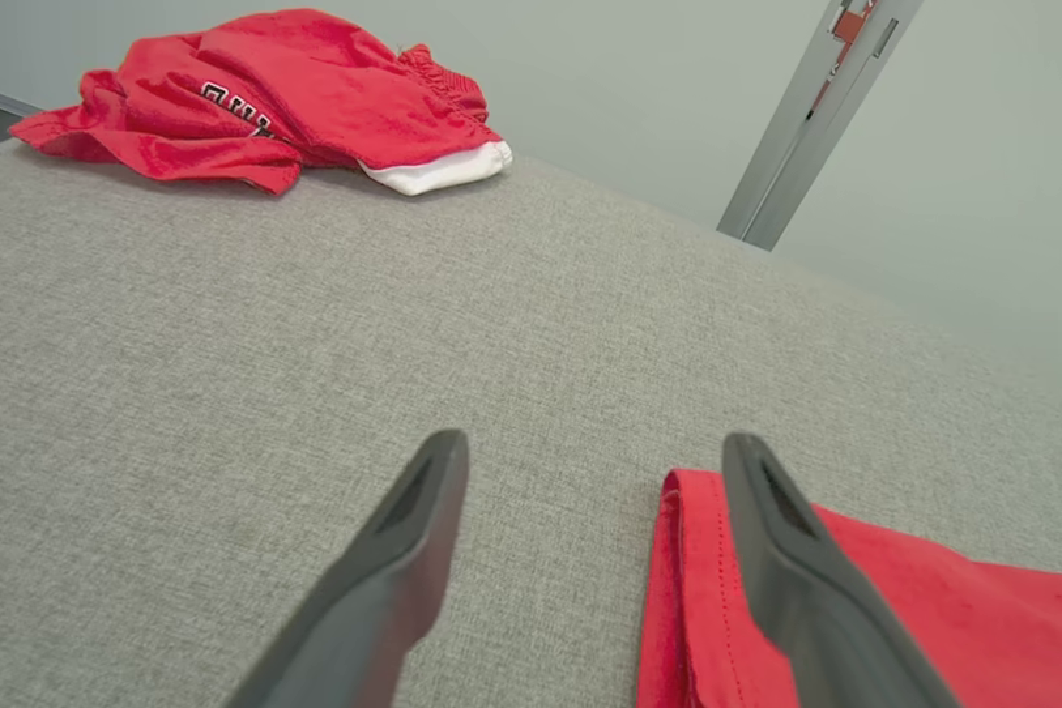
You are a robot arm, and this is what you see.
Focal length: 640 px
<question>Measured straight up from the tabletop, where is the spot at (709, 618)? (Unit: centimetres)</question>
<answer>The spot at (709, 618) is 1.8 centimeters above the tabletop.</answer>
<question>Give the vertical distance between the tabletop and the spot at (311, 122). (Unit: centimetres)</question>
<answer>Relative to the tabletop, the height of the spot at (311, 122) is 2.2 centimeters.</answer>
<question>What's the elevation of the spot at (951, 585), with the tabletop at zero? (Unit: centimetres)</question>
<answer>Measured up from the tabletop, the spot at (951, 585) is at 2.0 centimeters.</answer>
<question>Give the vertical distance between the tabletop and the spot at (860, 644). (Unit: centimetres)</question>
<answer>Relative to the tabletop, the height of the spot at (860, 644) is 11.7 centimeters.</answer>
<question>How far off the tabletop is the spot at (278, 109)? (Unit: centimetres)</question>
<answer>Measured up from the tabletop, the spot at (278, 109) is at 2.0 centimeters.</answer>
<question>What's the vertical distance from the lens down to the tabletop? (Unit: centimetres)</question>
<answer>The camera is 17.1 centimeters above the tabletop.</answer>
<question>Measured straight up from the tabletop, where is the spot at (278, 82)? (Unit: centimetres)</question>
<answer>The spot at (278, 82) is 2.8 centimeters above the tabletop.</answer>
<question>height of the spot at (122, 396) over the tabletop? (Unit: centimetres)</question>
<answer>Relative to the tabletop, the height of the spot at (122, 396) is 0.0 centimeters.</answer>
